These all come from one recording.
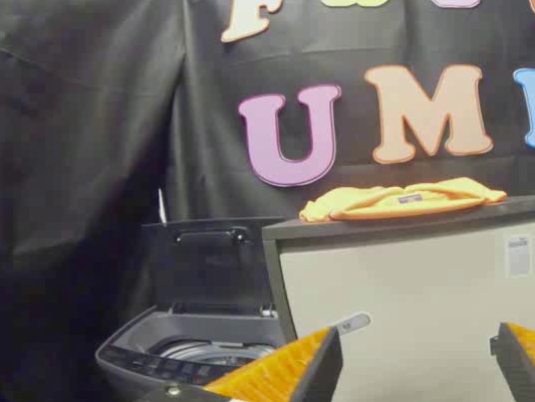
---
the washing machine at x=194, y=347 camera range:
24.5 in
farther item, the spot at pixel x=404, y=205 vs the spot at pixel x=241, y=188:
the spot at pixel x=241, y=188
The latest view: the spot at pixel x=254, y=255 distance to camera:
26.1 in
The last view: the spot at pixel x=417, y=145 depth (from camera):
29.6 in
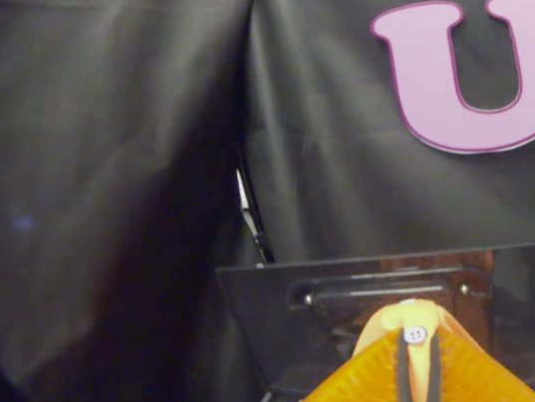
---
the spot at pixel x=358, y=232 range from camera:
20.8 in
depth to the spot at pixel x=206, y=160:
17.7 in
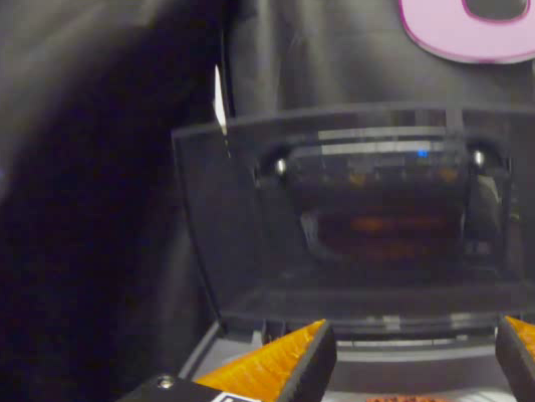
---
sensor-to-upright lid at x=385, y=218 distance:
9.0 in
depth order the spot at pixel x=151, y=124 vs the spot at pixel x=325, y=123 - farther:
the spot at pixel x=151, y=124
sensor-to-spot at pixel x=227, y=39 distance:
16.8 in
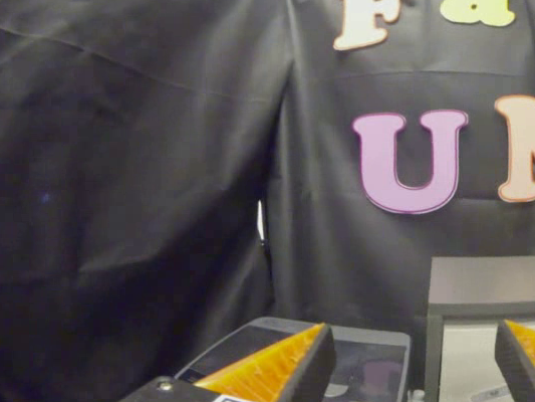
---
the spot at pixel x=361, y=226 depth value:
31.9 in
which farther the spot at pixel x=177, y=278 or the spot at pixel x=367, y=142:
the spot at pixel x=367, y=142
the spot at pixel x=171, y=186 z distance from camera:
24.9 in
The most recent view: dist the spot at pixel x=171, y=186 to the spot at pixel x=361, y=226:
18.9 in
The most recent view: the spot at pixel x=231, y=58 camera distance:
29.4 in
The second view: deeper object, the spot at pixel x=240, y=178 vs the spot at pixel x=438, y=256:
the spot at pixel x=240, y=178
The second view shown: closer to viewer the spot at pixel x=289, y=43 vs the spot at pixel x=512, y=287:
the spot at pixel x=512, y=287
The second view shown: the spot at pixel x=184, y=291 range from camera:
16.1 in
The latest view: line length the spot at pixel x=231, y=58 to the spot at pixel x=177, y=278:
22.3 in
